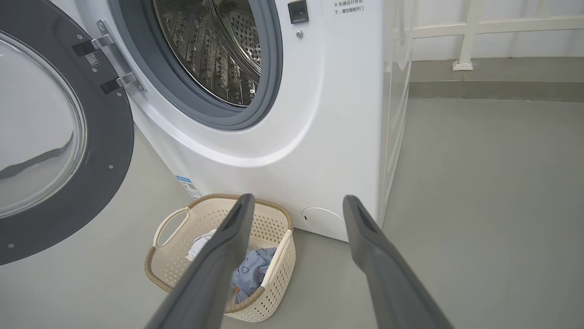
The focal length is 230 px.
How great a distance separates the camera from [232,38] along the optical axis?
564 mm

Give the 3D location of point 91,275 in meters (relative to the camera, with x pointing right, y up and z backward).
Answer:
(-0.537, -0.298, -0.577)

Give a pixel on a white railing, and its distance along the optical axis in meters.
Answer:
(465, 36), 0.791 meters

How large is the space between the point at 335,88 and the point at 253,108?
5.78 inches

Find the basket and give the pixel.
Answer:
(173, 220)

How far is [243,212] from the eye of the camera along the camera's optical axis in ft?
0.281

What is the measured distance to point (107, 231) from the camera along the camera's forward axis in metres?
0.701

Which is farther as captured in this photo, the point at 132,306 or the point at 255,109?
the point at 132,306

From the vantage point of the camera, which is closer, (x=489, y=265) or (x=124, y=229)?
(x=489, y=265)

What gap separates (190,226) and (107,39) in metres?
0.396

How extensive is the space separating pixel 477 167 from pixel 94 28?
0.884m

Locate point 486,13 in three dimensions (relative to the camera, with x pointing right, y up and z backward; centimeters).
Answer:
(68.5, 53.5, -76.2)

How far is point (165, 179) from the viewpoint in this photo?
0.860 meters

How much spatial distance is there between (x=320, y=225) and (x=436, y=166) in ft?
1.253

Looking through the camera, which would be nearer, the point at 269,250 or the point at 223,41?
the point at 269,250

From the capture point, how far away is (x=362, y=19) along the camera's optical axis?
0.208 metres

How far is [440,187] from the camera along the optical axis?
55.7cm

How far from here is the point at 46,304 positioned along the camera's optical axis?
530 mm

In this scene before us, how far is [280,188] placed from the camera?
0.450 meters
